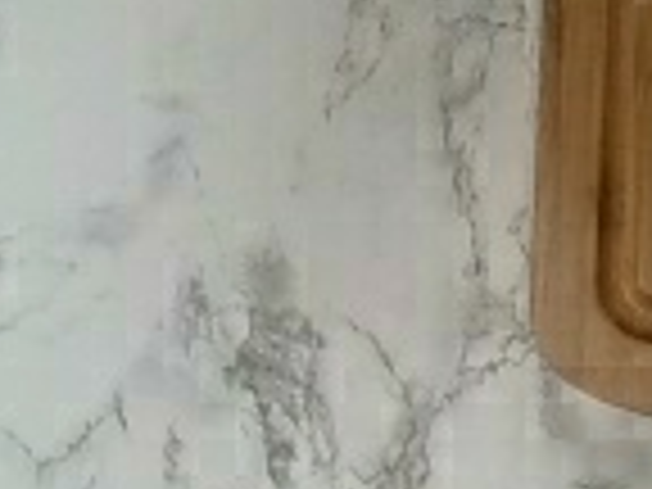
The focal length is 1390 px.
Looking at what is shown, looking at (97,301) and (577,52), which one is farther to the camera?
(97,301)

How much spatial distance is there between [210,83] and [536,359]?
4.48 inches

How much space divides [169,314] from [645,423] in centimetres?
13.1

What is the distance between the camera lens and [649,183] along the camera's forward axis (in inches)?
11.14

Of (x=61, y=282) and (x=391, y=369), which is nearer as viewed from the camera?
(x=391, y=369)

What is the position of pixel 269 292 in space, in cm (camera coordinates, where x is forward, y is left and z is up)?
(35.4, 1.4, -1.2)

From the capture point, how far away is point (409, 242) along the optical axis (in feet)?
1.094

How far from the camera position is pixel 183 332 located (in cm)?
36.8

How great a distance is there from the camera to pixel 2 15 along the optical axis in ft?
1.328

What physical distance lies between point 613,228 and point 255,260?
104 mm

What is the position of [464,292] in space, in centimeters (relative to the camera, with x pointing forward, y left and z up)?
(32.5, -3.2, -1.1)

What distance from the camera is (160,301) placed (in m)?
0.372

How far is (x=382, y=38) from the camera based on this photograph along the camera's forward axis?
0.340 meters

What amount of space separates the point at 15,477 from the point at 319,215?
0.115 metres

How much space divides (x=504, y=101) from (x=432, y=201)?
29 mm

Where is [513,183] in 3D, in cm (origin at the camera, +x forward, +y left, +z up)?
(31.9, -4.2, 1.4)

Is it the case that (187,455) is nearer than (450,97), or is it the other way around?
(450,97)

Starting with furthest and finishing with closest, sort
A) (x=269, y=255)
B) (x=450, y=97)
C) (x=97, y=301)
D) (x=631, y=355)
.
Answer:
(x=97, y=301) → (x=269, y=255) → (x=450, y=97) → (x=631, y=355)

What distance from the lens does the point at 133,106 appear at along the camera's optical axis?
0.379m

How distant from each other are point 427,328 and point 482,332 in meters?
0.014

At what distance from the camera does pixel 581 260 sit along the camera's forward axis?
0.947ft

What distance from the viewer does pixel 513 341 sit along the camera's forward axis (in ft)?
1.044

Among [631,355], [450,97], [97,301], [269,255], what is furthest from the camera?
[97,301]
